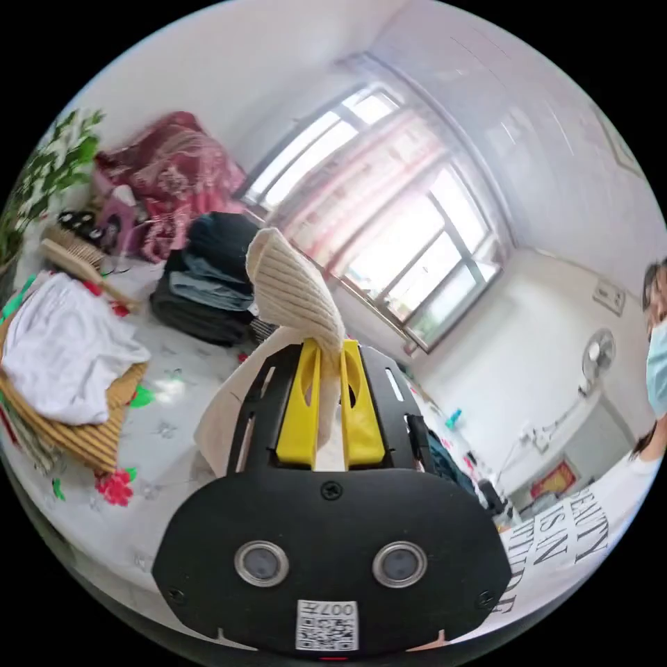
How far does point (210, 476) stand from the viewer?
368 millimetres

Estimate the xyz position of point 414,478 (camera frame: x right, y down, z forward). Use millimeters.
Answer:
(23, 42, 48)

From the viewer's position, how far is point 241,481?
0.04m

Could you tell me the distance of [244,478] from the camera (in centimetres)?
4.6

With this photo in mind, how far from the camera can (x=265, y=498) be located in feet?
0.14

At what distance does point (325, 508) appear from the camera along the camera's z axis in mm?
41

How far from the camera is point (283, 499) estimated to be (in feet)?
0.14

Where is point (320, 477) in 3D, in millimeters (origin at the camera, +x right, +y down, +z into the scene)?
(-5, 41, 49)

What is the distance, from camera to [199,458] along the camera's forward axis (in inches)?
15.19

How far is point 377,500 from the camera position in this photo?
0.141 ft

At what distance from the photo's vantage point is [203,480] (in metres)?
0.35

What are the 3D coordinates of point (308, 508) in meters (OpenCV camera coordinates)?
(-0.008, 0.046, 0.041)
